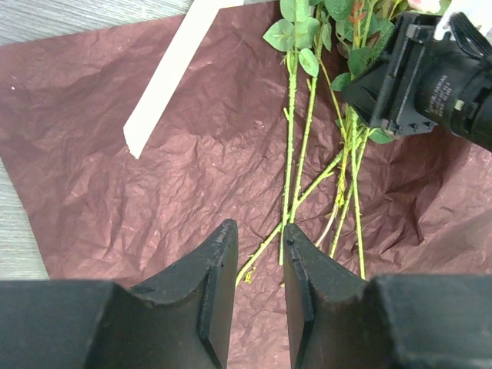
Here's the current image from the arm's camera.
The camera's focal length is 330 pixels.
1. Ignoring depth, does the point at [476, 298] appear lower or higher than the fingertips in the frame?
lower
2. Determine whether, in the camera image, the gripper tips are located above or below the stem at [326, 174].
below
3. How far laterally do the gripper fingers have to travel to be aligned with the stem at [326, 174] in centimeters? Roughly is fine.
8 centimeters to the right
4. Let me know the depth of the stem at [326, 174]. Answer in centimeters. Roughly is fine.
41 centimeters
